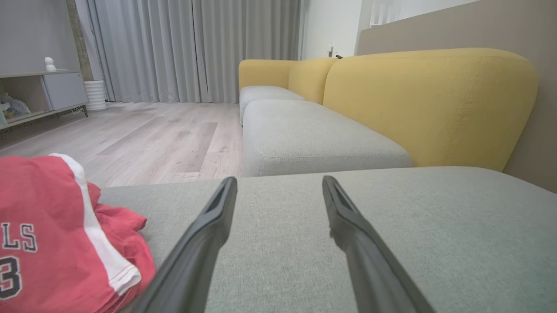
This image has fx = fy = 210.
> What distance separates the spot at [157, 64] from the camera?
About 3.113 m from the camera.
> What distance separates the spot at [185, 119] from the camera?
About 2.375 m from the camera.
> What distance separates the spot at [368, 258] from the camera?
About 0.065 m from the camera.
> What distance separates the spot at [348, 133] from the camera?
About 0.797 m from the camera.
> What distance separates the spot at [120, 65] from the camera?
About 3.023 m from the camera.
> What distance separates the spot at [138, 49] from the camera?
About 2.987 m from the camera.
